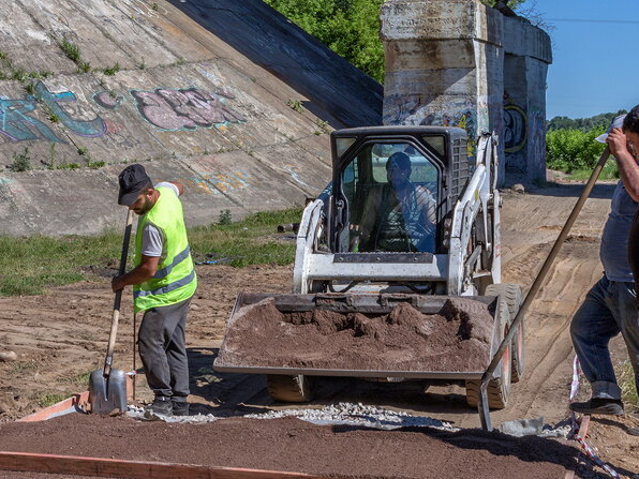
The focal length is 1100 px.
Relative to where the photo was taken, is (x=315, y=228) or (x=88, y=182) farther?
(x=88, y=182)

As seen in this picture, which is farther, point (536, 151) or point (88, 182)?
point (536, 151)

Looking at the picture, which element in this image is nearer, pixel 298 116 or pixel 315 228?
pixel 315 228

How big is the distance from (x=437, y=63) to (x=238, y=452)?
18.5 metres

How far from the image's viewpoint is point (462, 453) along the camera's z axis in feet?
23.2

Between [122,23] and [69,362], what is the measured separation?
16331 mm

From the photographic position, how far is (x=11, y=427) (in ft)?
25.4

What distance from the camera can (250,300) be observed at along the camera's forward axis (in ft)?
31.0

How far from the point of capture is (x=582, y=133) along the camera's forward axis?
51.8 metres

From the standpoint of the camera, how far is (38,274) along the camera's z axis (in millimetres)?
15504

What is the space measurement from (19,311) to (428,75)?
46.1 feet

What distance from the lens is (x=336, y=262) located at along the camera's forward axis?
9844 millimetres

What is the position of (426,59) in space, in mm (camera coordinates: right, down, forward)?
(2391, -4036, 24742)

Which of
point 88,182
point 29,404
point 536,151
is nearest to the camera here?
point 29,404

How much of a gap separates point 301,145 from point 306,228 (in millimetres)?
15578

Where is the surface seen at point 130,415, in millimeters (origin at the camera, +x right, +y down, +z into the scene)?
(-1455, 1352, 8369)

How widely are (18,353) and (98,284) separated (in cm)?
419

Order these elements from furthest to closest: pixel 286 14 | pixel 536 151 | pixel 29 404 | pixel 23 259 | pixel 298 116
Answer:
1. pixel 286 14
2. pixel 536 151
3. pixel 298 116
4. pixel 23 259
5. pixel 29 404

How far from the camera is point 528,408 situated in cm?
938

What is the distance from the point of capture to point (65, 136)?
21849mm

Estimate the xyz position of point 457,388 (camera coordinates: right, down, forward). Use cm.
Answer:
(124, 134, 981)

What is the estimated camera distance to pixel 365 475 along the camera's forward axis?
6.55 metres

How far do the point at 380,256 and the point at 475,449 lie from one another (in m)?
2.98
